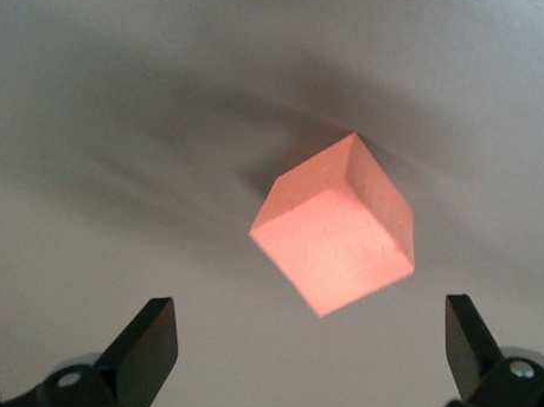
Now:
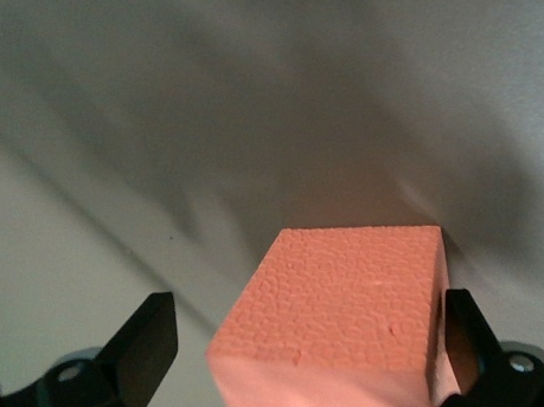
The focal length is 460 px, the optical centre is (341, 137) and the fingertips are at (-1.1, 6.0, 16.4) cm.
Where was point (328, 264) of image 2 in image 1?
[301, 179]
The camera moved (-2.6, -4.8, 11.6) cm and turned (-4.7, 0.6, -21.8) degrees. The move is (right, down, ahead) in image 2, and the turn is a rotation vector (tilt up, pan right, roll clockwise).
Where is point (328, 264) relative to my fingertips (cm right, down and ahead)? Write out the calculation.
Same point in image 1: (301, 179)
Lens distortion: small
With the camera's turn undone = (301, 179) rotated by (4.7, -0.6, 21.8) degrees = (291, 123)
Parallax in y = 123 − 264 = -141 px
Pixels from centre = 123 − 137 = -14 px
Depth = (focal length × move down − pixels from centre × move ahead) ÷ parallax = (460 × (-4.8) − (-14) × 11.6) ÷ (-141) = (-2208 − (-162.4)) ÷ (-141) = -2045.6 ÷ (-141) = 14.5 cm
Right of the camera = (x − centre x) × depth ÷ focal length = (328 − 341) × 14.5 ÷ 460 = -0.4 cm
Down from the camera = (y − centre y) × depth ÷ focal length = (264 − 137) × 14.5 ÷ 460 = 4.0 cm
From the fingertips = (right, down, depth) − fingertips = (-0.4, 4.0, 14.5) − (-1.1, 6.0, 16.4) = (0.7, -2.0, -1.9) cm
If I closed now, would that point be between the fingertips? no
